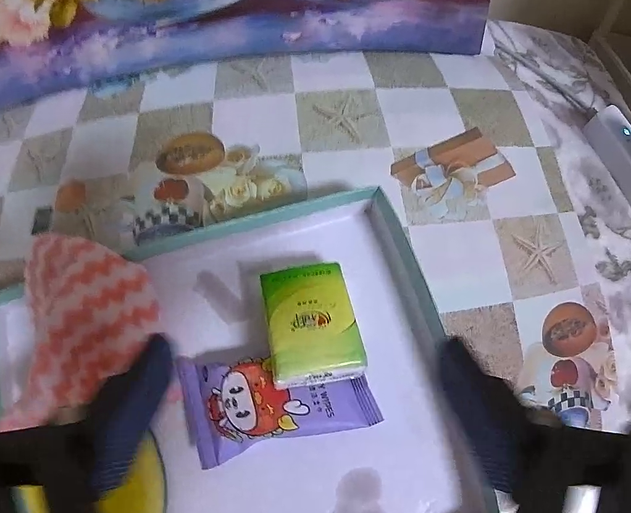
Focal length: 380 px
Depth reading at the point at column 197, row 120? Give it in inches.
10.9
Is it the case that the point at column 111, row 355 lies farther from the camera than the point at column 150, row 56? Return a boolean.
false
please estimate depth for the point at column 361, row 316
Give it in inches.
9.0
